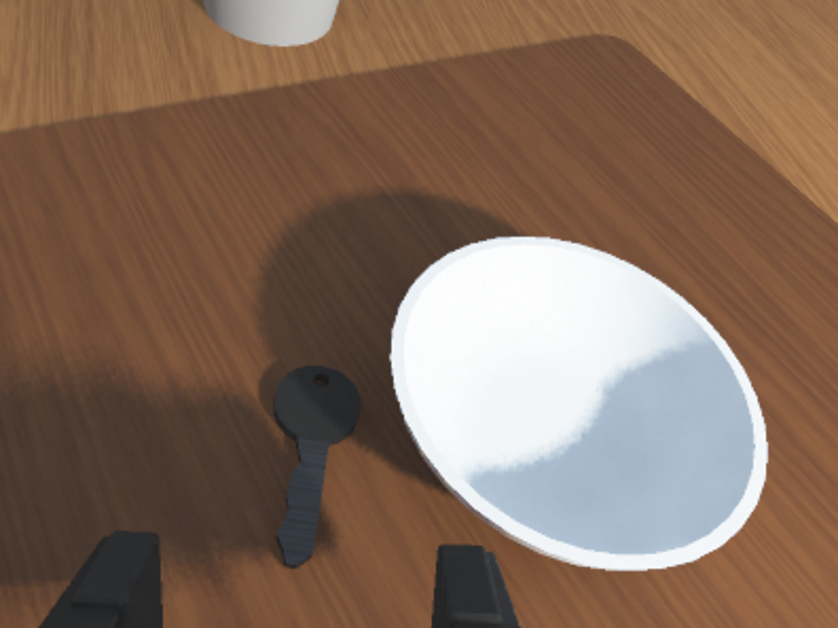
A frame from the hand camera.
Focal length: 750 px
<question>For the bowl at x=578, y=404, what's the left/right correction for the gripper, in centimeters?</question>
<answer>Right: 6.8 centimeters</answer>
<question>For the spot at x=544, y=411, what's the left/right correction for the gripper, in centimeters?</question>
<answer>Right: 5.8 centimeters</answer>
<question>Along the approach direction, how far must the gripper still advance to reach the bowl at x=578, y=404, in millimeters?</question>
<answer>68 millimeters</answer>
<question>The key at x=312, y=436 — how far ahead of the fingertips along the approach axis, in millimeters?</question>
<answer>47 millimeters</answer>
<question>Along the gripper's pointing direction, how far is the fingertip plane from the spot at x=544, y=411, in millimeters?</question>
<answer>64 millimeters</answer>
